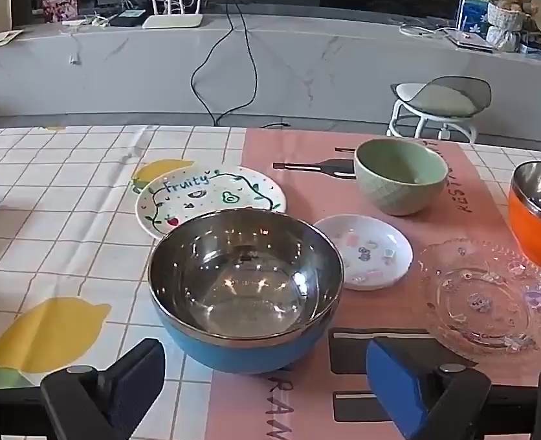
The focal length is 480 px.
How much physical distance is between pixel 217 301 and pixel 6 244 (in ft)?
0.79

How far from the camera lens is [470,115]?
51.64 inches

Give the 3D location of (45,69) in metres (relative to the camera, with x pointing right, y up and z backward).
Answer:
(-0.789, 0.533, -1.515)

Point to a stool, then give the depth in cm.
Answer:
[444, 104], 127.2 cm

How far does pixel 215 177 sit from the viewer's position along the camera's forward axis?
510 mm

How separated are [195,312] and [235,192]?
0.20 m

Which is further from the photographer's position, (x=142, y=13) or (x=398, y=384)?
(x=142, y=13)

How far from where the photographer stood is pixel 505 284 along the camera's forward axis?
39.9 centimetres

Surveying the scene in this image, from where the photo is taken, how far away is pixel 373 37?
147.9 cm

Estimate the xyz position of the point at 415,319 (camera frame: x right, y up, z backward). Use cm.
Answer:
(11.5, -7.8, -36.4)

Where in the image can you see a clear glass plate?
(493, 299)

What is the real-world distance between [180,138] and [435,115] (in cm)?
93.8

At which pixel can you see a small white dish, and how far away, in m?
(367, 251), 0.426 m

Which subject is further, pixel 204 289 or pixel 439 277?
pixel 439 277

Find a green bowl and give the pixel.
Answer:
(400, 177)

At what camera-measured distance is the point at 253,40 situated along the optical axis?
146.4 cm

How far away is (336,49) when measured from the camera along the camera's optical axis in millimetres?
1470

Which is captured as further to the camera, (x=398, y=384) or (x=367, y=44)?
(x=367, y=44)

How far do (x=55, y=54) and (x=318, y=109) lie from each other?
928mm

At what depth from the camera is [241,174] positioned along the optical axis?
20.17 inches

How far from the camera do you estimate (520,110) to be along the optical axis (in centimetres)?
153.4
